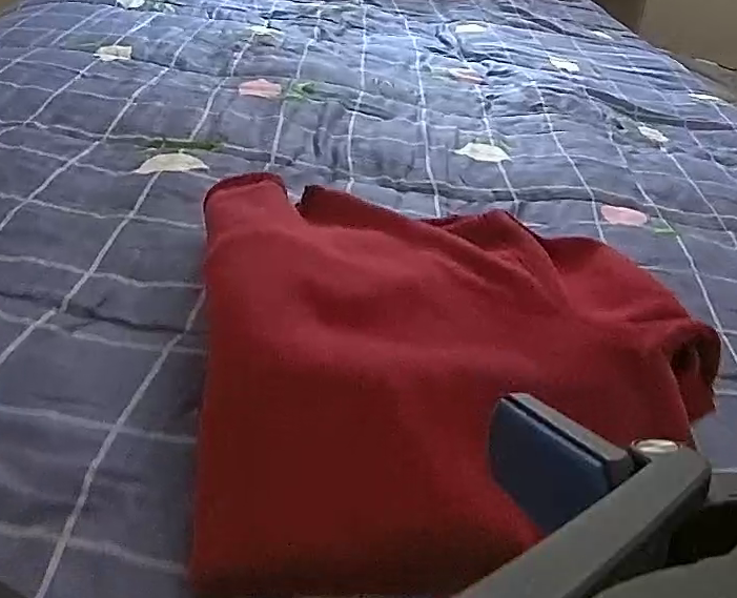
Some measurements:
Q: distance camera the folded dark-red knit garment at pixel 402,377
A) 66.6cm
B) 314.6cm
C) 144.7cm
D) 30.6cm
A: D
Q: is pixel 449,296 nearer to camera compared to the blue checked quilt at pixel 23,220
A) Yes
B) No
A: A
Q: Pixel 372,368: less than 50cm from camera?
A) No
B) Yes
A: B
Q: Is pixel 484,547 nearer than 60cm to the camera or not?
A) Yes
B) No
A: A
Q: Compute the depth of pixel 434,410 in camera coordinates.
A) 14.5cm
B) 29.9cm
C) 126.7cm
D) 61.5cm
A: B
